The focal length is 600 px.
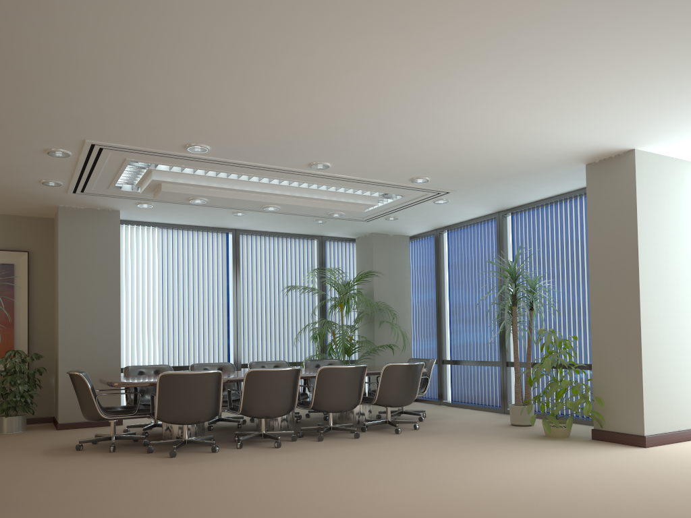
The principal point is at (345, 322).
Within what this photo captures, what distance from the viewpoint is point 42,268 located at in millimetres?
8794

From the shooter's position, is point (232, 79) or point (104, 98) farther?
point (104, 98)

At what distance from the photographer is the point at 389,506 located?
4.02 metres

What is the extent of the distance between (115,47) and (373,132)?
2.40 meters

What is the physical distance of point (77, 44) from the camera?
378 centimetres

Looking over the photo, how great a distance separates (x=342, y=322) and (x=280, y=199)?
121 inches

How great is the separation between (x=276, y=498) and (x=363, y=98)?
3136mm

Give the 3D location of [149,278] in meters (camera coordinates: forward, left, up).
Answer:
(9.37, 3.09, 0.68)

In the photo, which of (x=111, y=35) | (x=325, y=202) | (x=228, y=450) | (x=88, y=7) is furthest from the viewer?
(x=325, y=202)

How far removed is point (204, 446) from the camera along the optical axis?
6.49 m

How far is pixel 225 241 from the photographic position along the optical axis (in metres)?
10.00

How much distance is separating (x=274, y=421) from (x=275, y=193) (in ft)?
9.16

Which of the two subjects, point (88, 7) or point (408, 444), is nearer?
point (88, 7)

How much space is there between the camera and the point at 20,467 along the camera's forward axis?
5.57 metres

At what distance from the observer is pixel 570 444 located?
20.4 ft

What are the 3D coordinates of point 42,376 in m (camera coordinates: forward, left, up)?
(8.74, 4.44, -0.79)

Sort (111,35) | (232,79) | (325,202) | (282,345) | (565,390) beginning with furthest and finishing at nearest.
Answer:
(282,345) → (325,202) → (565,390) → (232,79) → (111,35)

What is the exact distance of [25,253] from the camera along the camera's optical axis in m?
8.65

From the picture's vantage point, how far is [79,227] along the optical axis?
8.20 metres

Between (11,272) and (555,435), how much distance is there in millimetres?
7662

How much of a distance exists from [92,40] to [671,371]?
238 inches

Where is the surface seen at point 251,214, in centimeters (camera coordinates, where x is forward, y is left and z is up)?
(885, 140, 161)
